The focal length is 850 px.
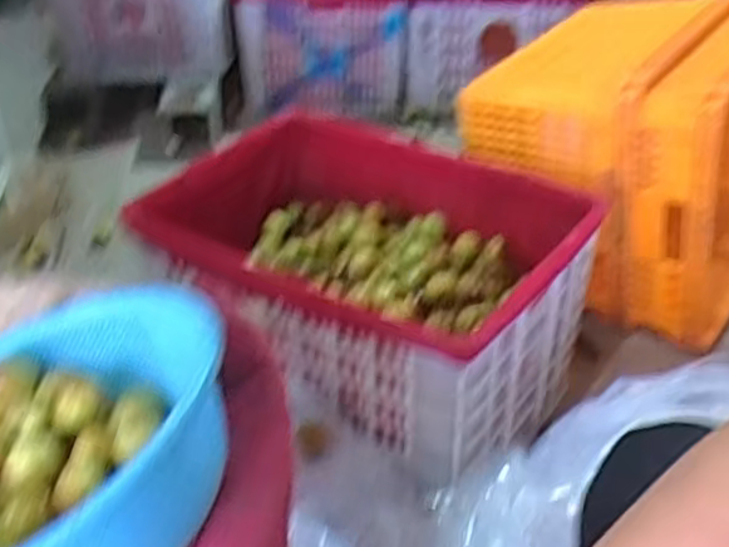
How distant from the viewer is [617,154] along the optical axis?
1099 millimetres

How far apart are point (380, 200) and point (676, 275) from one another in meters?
0.416

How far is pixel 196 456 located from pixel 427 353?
36.7cm

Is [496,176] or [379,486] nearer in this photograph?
[379,486]

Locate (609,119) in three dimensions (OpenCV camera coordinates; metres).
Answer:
(0.330, -0.207, 1.136)

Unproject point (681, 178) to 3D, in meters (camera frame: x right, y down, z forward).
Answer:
(0.418, -0.125, 1.108)

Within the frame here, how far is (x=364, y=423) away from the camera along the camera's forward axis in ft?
3.023

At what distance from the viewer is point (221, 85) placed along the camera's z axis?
1841 mm

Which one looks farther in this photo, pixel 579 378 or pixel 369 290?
pixel 579 378

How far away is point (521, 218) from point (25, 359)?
694mm

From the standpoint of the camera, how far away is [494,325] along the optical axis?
867 millimetres

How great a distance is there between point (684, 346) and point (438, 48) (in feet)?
3.173

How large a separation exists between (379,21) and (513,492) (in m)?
1.286

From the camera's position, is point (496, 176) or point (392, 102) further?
point (392, 102)

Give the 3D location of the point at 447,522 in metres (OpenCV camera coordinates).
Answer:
(0.084, 0.252, 0.858)

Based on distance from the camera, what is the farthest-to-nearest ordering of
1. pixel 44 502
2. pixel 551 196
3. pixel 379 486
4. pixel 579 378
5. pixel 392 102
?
pixel 392 102
pixel 579 378
pixel 551 196
pixel 379 486
pixel 44 502

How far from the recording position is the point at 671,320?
3.905ft

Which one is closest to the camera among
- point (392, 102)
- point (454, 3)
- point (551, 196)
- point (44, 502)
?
point (44, 502)

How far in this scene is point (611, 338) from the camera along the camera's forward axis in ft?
4.011

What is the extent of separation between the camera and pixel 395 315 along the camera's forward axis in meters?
1.049

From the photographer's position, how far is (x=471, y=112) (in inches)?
49.69

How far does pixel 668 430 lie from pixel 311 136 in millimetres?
765

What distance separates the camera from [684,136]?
3.462ft
